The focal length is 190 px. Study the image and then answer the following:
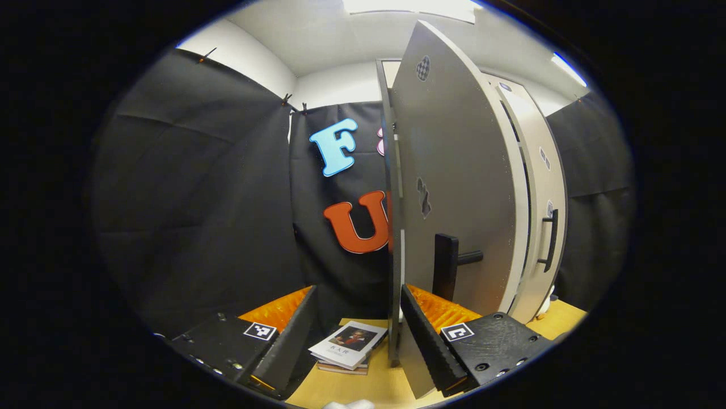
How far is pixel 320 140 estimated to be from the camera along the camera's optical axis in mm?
902

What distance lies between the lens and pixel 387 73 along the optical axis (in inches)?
13.18

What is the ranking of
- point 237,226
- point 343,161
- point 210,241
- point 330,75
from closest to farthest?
point 210,241 < point 237,226 < point 343,161 < point 330,75

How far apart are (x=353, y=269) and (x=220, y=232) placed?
0.67 metres

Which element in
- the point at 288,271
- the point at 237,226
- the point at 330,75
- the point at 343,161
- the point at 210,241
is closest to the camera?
the point at 210,241

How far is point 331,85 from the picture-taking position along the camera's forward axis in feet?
4.42

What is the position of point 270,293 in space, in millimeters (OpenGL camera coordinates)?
(-402, -434, -645)

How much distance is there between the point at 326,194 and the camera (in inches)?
35.36

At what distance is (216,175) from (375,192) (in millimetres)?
693

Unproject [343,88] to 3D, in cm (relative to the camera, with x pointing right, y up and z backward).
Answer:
(-16.3, 123.3, -133.3)

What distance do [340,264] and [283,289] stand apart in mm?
330

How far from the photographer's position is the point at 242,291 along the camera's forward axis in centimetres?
52.2

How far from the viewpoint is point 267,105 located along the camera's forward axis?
0.69 metres

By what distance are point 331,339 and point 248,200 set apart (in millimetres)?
669

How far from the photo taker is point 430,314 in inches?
3.43

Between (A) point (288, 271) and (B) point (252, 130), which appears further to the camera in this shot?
(A) point (288, 271)

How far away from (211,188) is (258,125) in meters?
0.41

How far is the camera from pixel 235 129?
1.779ft

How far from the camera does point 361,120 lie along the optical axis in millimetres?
889

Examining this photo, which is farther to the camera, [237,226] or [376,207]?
[376,207]

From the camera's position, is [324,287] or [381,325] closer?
[381,325]

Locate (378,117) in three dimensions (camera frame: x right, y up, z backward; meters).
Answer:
(0.090, 0.552, -0.879)

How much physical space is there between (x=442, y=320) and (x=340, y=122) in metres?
1.03
